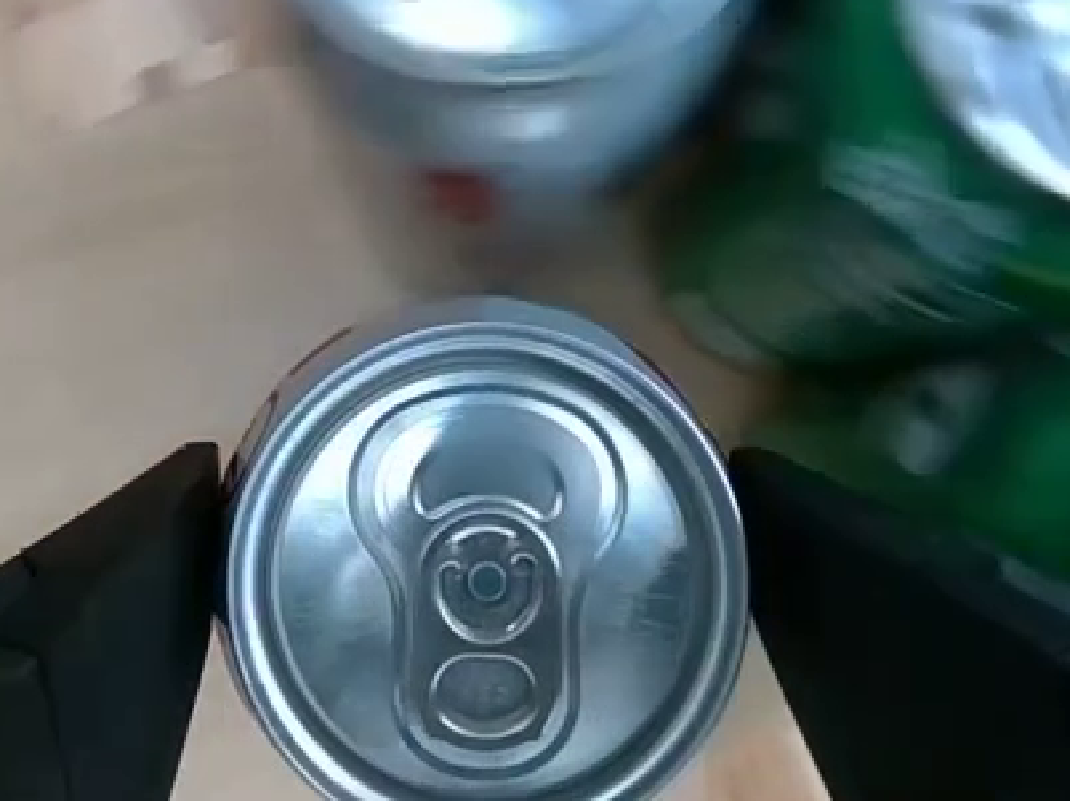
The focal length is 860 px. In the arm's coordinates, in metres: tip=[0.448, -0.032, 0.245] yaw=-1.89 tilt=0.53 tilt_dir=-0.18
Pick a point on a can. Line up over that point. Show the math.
Can: at (477, 552)
Going straight down, the gripper lands at: (499, 479)
Offset right in the picture ≈ -0.003 m
Offset up in the picture ≈ -0.007 m
Picture right, in the arm's axes = (cos(yaw), sin(yaw)) = (cos(-1.89), sin(-1.89)) = (-0.314, -0.949)
Picture up, in the arm's axes = (-sin(yaw), cos(yaw)) = (0.949, -0.314)
Move = offset right · picture right + offset up · picture up = -0.003 · (-0.314, -0.949) + (-0.007) · (0.949, -0.314) = (-0.006, 0.005) m
New position = tip + move = (0.448, -0.032) + (-0.006, 0.005) = (0.442, -0.027) m
Distance to move = √((-0.006)² + 0.005²) = 0.008 m
Already lined up (within 0.02 m)? 0.008 < 0.02, so yes
